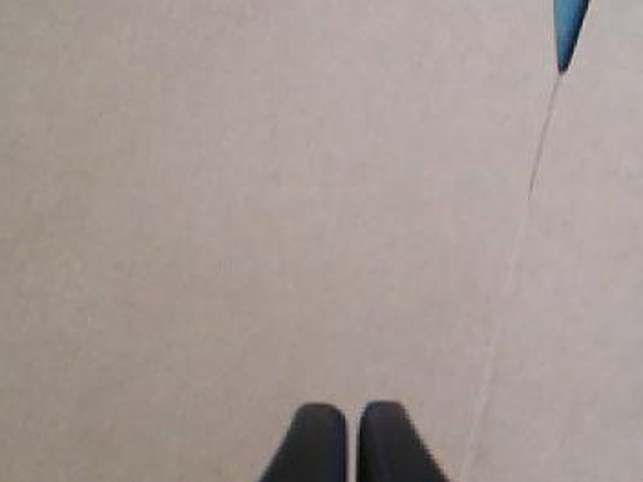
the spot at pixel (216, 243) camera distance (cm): 28.8
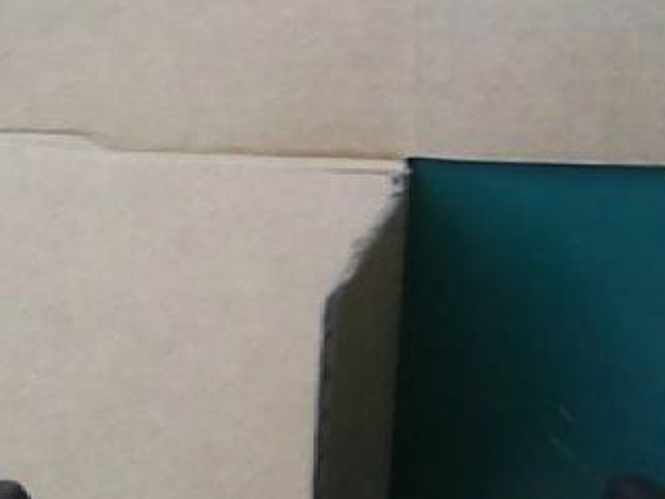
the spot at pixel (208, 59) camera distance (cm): 21.9
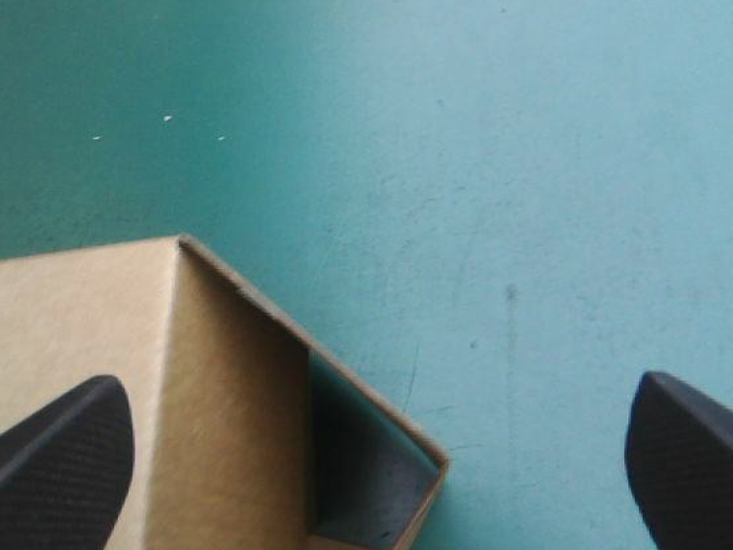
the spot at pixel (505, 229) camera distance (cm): 39.5
